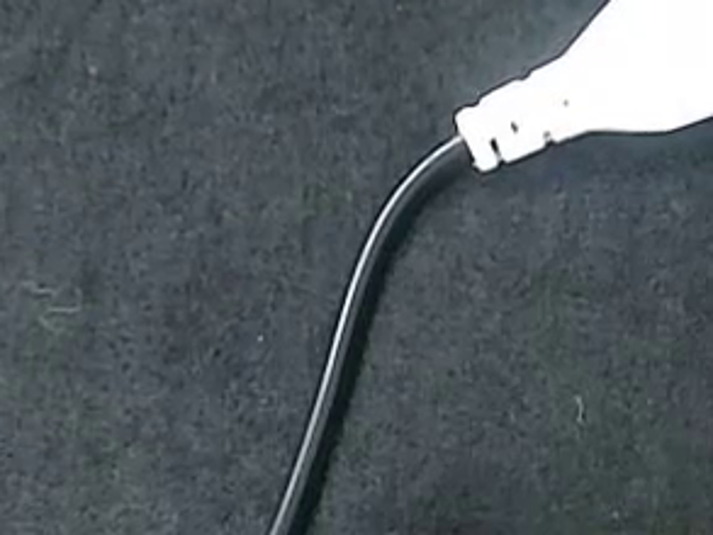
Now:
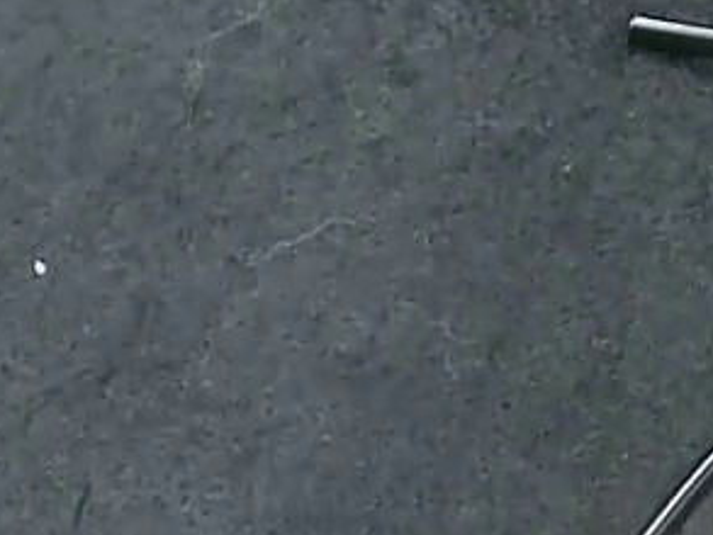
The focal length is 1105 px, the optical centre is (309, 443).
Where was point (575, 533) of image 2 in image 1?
[239, 438]
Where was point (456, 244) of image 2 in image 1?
[14, 195]
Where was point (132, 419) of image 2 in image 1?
out of view
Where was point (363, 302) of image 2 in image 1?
out of view
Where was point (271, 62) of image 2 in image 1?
out of view
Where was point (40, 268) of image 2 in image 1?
out of view
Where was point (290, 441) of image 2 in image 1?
out of view
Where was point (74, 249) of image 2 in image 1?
out of view
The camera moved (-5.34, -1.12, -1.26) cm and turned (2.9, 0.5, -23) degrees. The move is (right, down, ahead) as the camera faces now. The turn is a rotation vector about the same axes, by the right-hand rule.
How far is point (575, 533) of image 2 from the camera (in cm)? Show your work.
Same point in image 1: (239, 438)
Lens distortion: small
With the camera's turn undone = (239, 438) rotated by (-2.9, -0.5, 23) degrees = (226, 464)
Disparity in x = 226 − 575 = -349 px
Pixels from centre = 226 − 309 = -83 px
Depth = (focal length × move right − pixels from centre × move ahead) / disparity = (1105 × (-5.34) − (-83) × (-1.26)) / (-349) = (-5900.7 − 104.58) / (-349) = -6005.28 / (-349) = 17.2 cm
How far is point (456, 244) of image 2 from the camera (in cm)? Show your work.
Same point in image 1: (14, 195)
Lens distortion: small
With the camera's turn undone = (14, 195) rotated by (-2.9, -0.5, 23) degrees = (116, 155)
Disparity in x = 116 − 456 = -340 px
Pixels from centre = 116 − 309 = -193 px
Depth = (focal length × move right − pixels from centre × move ahead) / disparity = (1105 × (-5.34) − (-193) × (-1.26)) / (-340) = (-5900.7 − 243.18) / (-340) = -6143.88 / (-340) = 18.1 cm
